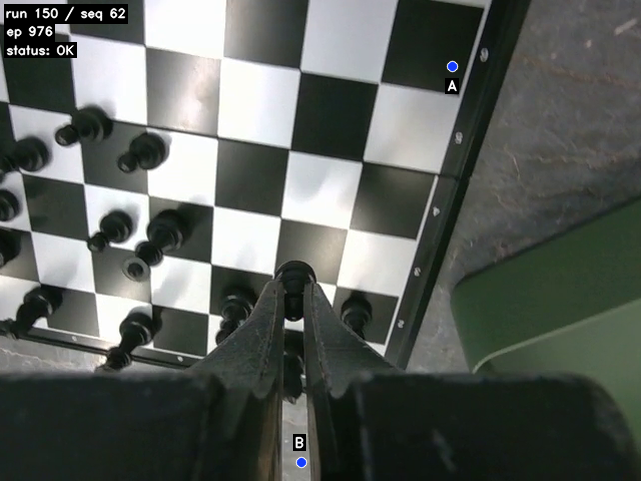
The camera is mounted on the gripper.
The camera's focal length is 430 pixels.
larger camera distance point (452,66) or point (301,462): Point (301,462)
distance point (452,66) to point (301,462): 27.1cm
